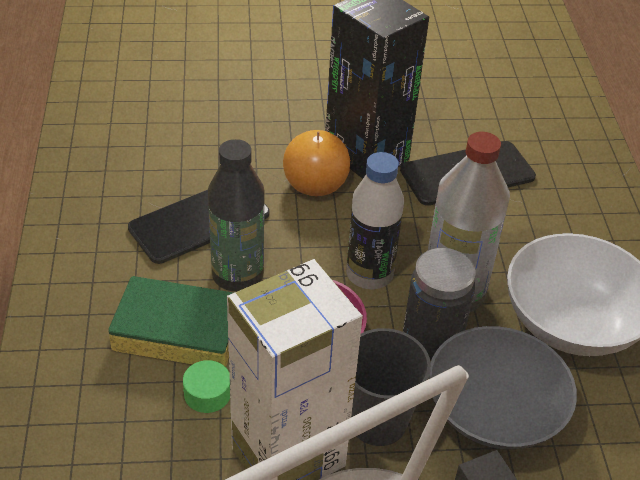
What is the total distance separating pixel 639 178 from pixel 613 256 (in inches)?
7.43

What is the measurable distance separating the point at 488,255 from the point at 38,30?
213.7 centimetres

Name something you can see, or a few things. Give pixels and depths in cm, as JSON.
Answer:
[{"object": "cup", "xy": [388, 375], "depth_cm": 92.2}, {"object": "bottle", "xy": [375, 224], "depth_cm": 97.6}]

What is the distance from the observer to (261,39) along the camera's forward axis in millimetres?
1352

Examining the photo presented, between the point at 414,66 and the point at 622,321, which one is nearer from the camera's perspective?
the point at 622,321

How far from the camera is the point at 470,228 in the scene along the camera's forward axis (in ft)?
3.077

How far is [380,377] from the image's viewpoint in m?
0.925

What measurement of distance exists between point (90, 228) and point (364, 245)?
305 millimetres

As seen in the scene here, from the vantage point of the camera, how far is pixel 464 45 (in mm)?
1363

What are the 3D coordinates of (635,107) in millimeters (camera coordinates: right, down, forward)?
(835, -350, 2666)

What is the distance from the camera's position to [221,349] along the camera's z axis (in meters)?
0.939

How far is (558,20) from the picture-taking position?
1417 mm

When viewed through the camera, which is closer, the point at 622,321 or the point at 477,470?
the point at 477,470

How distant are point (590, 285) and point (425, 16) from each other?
12.91 inches

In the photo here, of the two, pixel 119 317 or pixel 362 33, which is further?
pixel 362 33

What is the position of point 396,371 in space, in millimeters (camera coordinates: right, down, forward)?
(69, 119, 915)

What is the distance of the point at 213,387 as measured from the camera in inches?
36.12

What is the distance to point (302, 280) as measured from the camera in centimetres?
76.8
